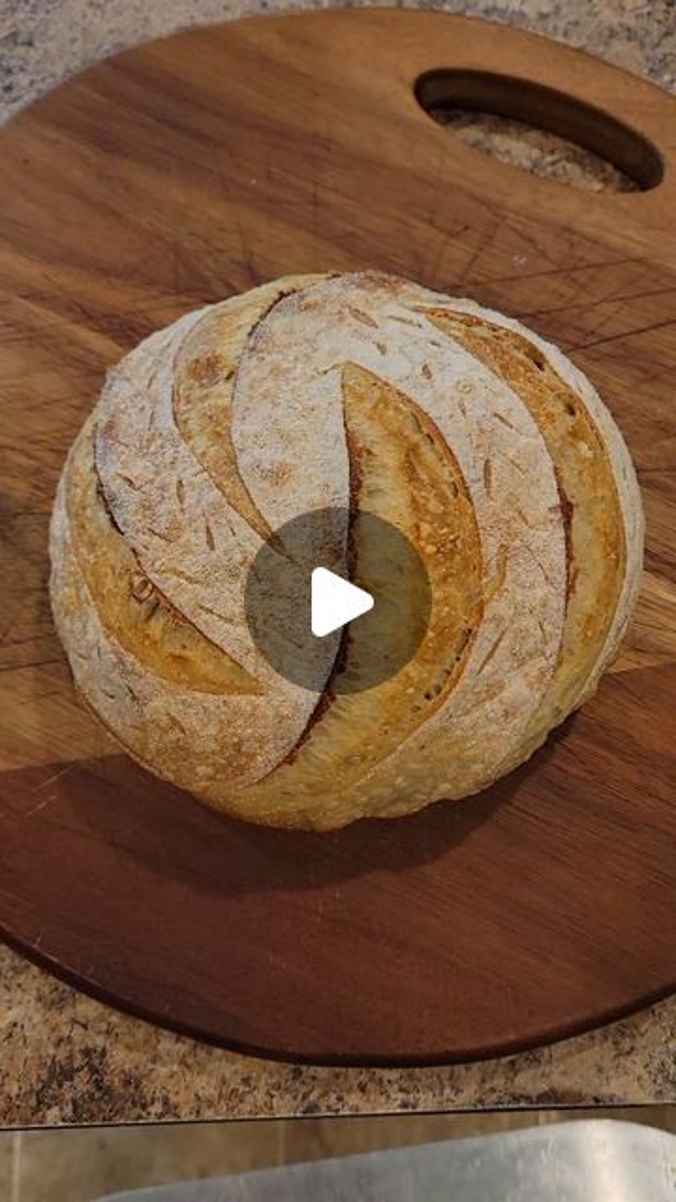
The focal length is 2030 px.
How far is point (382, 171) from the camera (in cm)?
82.8
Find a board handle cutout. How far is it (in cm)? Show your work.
Position in the image: (543, 117)
Opposite edges: (423, 74), (663, 162)
Size in the image = √((663 − 423)² + (162 − 74)²) = 256 px
Actual size ≈ 10.8 cm
Depth = focal length × actual size / size in the image = 2030 × 10.8 / 256 = 85.6 cm
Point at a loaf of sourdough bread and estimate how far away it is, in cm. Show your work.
Position in the image: (344, 447)
Opposite edges: (57, 611), (631, 476)
Size in the image = √((631 − 57)² + (611 − 476)²) = 590 px
Actual size ≈ 20.3 cm
Depth = focal length × actual size / size in the image = 2030 × 20.3 / 590 = 69.8 cm
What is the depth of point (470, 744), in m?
0.702
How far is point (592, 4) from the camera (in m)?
0.892
